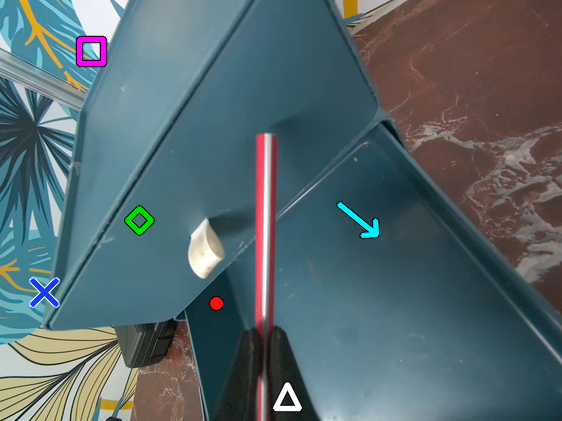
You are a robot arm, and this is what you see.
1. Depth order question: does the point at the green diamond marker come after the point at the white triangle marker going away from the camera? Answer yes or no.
Yes
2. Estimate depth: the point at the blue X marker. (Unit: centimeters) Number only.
41.2
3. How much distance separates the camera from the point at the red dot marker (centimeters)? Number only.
20.8
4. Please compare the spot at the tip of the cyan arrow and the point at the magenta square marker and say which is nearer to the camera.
spot at the tip of the cyan arrow
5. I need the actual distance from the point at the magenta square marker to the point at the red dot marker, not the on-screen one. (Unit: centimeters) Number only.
47.9
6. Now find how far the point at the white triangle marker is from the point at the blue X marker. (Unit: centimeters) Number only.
57.8
